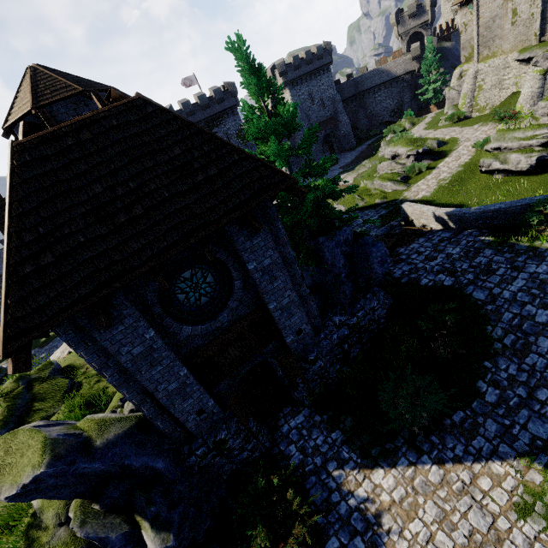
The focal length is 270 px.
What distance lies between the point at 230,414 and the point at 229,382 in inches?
39.6

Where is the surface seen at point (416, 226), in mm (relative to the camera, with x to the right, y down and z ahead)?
(7662, -2554, 14727)

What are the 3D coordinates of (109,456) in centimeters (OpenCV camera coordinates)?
(-423, 469, 704)

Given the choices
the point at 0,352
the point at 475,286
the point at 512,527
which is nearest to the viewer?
the point at 0,352

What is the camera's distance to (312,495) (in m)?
7.42

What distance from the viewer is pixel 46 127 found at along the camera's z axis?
1387 cm

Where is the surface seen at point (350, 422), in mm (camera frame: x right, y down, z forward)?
(2543, 4931, 9094)

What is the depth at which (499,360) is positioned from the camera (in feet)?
27.6

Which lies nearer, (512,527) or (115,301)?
(115,301)

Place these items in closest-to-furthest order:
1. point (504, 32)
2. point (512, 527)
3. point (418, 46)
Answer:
1. point (512, 527)
2. point (504, 32)
3. point (418, 46)

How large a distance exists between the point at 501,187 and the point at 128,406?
2330 centimetres

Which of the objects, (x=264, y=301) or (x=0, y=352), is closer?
(x=0, y=352)

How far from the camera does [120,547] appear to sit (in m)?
6.70

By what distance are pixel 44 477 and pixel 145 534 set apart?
275cm

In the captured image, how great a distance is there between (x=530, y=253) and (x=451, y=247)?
2.53 metres

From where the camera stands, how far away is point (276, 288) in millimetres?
8125

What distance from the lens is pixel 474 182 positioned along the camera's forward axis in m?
19.4

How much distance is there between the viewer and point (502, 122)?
23.8 metres

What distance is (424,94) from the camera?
4850 cm

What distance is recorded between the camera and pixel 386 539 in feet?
22.5

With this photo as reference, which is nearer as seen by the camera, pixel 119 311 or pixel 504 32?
pixel 119 311

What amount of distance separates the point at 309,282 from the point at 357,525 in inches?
290

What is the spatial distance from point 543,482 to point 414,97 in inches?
2351
